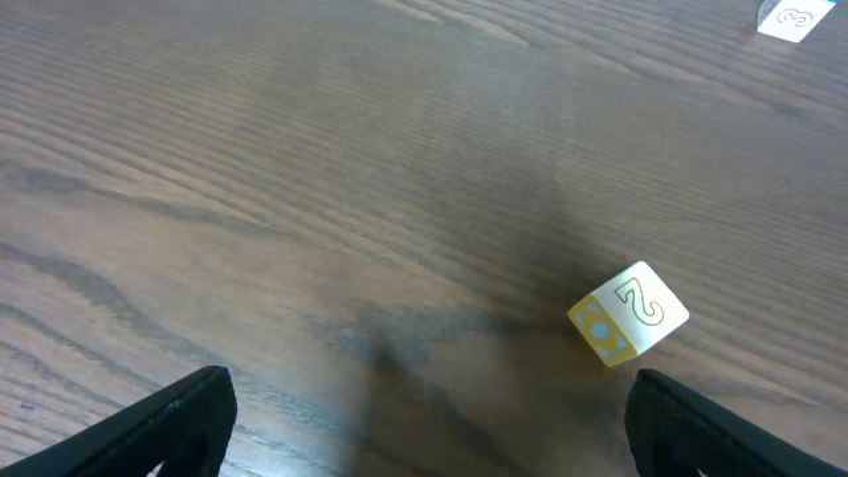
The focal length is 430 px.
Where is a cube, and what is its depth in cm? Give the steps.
Pixel: (631, 312)
Endpoints: (589, 342), (666, 286)
Size in the image = sqrt((666 - 589)^2 + (342 - 286)^2) = 95 px
True size ≈ 4.0 cm
Depth = focal length * true size / size in the image = 430 * 4.0 / 95 = 18.1 cm
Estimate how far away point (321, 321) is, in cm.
19.6
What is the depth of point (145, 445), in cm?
6.8
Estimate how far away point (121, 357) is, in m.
0.184
